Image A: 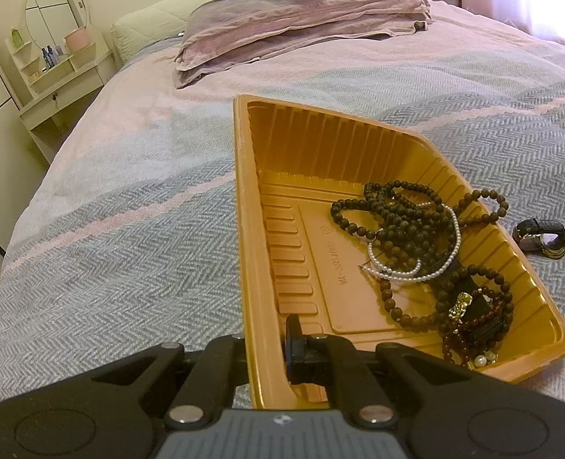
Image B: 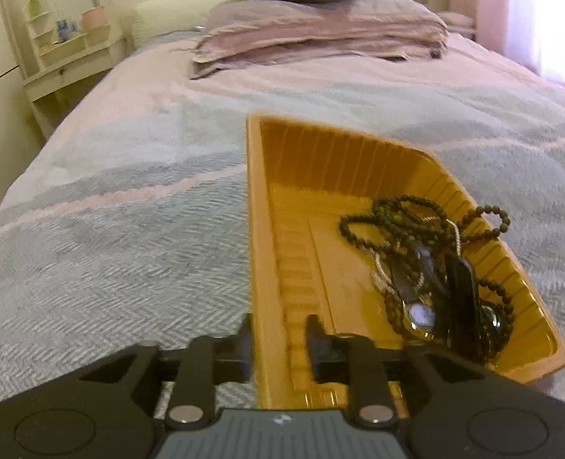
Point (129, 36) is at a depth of 144.5 cm.
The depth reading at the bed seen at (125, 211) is 36.6 cm.
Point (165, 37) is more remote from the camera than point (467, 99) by 75.4 cm.
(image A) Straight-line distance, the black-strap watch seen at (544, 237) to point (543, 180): 9.1 cm.
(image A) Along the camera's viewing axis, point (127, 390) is 5.9 cm out.
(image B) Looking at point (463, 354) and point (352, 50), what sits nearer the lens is point (463, 354).
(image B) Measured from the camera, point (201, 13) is 134.0 cm away.
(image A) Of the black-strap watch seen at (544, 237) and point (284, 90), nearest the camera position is the black-strap watch seen at (544, 237).
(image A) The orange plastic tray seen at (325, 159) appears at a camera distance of 30.5 cm.
